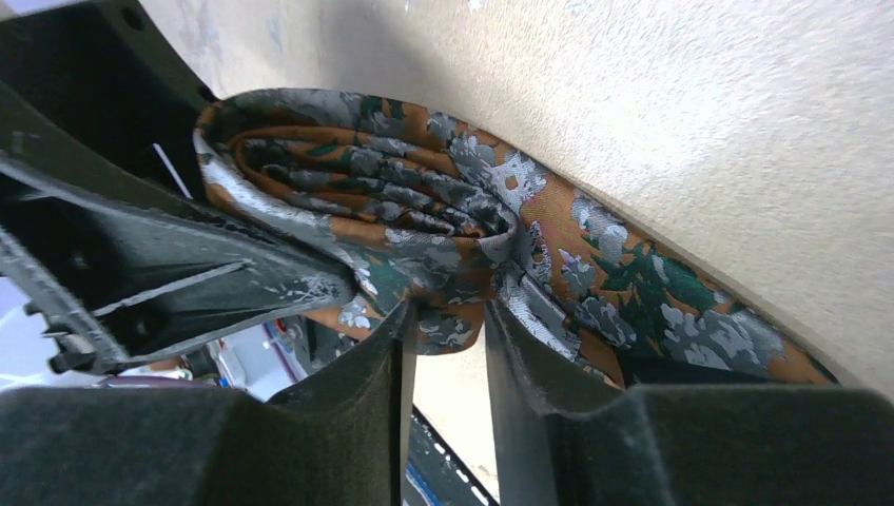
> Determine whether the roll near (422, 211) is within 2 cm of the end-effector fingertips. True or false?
false
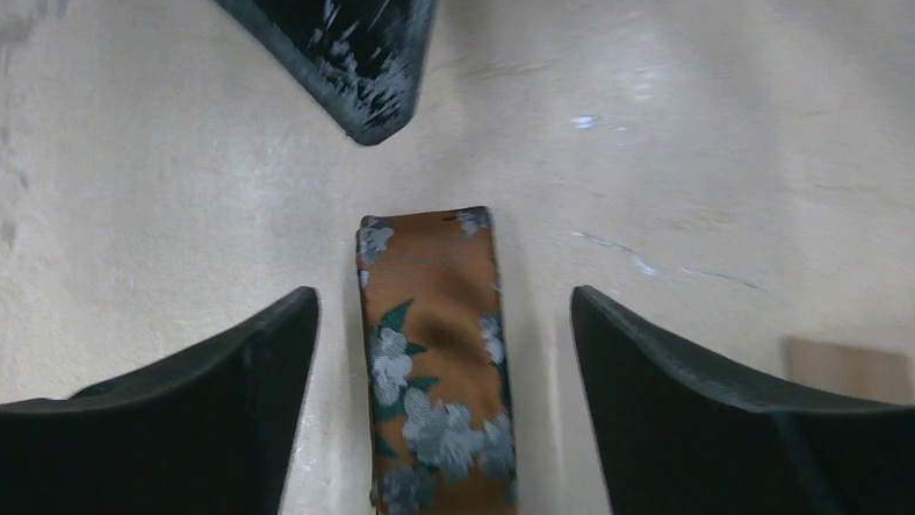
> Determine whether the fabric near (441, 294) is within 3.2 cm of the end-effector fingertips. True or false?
true
